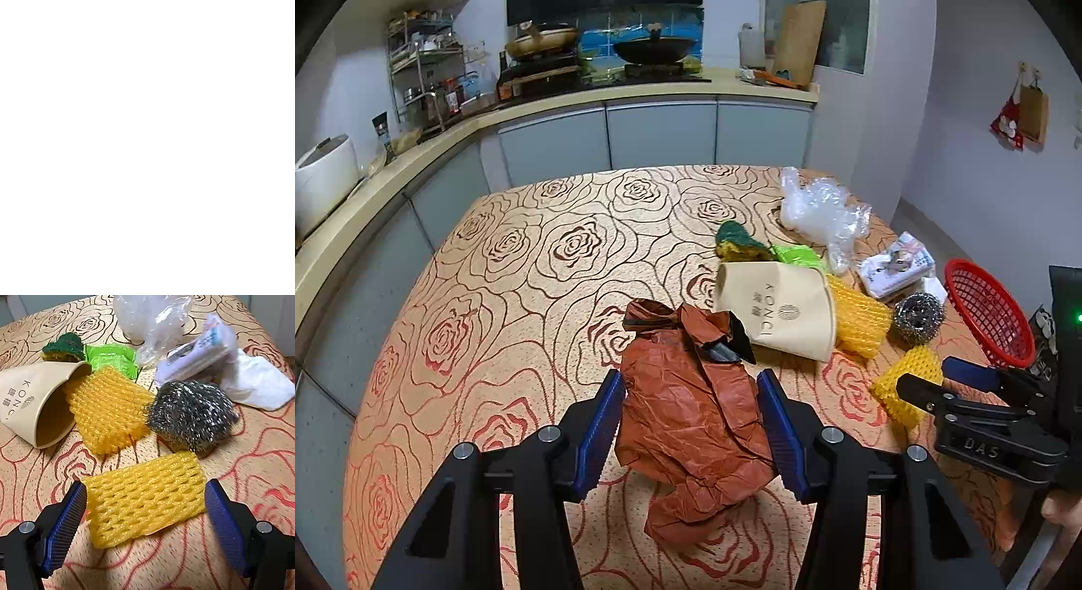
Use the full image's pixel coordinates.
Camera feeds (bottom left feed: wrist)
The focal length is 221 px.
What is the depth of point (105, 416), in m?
0.16
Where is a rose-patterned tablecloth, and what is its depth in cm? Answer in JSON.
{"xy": [219, 588], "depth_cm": 9.6}
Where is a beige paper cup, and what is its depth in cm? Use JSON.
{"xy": [33, 406], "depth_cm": 15.7}
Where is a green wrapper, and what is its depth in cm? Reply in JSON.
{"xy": [111, 359], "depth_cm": 21.3}
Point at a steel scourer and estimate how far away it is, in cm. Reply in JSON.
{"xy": [191, 413], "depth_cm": 12.8}
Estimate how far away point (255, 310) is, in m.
0.85
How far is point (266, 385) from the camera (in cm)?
15.7
